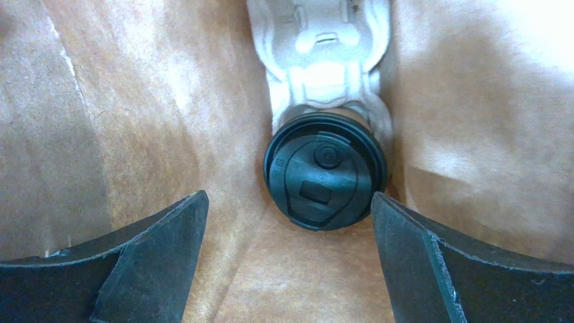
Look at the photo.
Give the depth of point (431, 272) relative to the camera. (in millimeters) 86 millimeters
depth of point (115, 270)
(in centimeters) 7.1 centimeters
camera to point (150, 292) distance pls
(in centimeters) 8.9 centimeters
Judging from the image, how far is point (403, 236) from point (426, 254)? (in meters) 0.019 meters
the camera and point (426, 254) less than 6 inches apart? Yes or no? yes
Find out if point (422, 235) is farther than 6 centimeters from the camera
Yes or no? yes
